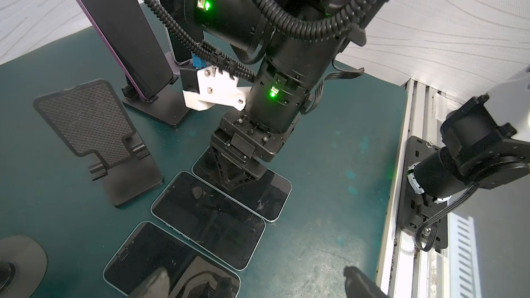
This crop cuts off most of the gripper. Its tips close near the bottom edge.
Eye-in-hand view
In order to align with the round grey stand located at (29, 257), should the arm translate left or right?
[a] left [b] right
[a] left
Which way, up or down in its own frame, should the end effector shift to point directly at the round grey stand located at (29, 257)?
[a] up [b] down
[b] down
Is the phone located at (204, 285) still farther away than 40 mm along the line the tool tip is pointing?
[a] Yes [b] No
[a] Yes
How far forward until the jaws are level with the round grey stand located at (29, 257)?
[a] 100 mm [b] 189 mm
[a] 100 mm
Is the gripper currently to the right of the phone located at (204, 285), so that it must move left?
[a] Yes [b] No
[a] Yes
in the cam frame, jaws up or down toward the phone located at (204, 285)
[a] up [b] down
[b] down
